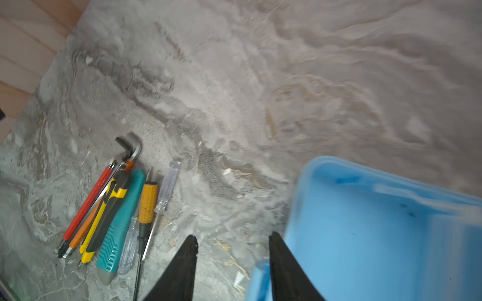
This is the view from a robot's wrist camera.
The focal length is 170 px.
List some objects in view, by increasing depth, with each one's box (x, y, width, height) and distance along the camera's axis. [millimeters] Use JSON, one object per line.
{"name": "clear handle screwdriver", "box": [117, 202, 23, 73], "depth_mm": 246}
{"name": "yellow black screwdriver", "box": [133, 170, 25, 131], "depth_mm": 249}
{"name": "teal utility knife", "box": [97, 169, 48, 116], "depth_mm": 251}
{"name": "yellow black utility knife", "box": [81, 170, 50, 94], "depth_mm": 251}
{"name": "clear handle screwdriver", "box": [142, 160, 38, 100], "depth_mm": 259}
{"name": "orange screwdriver", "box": [62, 159, 72, 100], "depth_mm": 273}

